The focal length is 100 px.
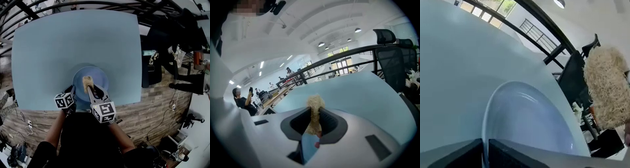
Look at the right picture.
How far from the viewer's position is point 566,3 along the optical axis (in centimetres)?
478.1

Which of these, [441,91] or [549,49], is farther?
[549,49]

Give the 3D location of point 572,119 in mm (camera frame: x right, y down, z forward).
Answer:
(220, 154, 469)

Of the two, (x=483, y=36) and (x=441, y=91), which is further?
(x=483, y=36)

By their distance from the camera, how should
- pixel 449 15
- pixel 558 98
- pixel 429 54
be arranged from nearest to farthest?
pixel 429 54, pixel 449 15, pixel 558 98

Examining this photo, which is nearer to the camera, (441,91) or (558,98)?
(441,91)

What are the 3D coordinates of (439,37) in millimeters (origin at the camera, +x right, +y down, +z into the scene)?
(-178, -110, 166)

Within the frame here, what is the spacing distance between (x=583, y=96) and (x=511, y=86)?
1.18m

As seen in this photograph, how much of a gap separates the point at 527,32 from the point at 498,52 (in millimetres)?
6713

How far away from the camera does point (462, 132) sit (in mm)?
100

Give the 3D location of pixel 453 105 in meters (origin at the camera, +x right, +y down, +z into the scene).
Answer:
(-0.091, 0.029, 0.111)

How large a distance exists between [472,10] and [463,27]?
671.4cm

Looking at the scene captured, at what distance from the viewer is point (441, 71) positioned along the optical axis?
0.13 meters

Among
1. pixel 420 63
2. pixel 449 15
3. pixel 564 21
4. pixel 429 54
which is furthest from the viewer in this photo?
pixel 564 21

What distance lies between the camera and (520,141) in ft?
0.51

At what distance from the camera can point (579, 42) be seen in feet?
14.15

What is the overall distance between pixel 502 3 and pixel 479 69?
7023 mm

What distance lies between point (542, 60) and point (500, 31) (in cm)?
38.1

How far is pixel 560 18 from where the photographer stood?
502.2 cm

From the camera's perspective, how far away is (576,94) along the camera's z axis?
3.309 feet

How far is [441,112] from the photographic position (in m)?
0.09

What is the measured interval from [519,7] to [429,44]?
7347 millimetres

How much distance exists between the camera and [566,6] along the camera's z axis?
481.3 centimetres
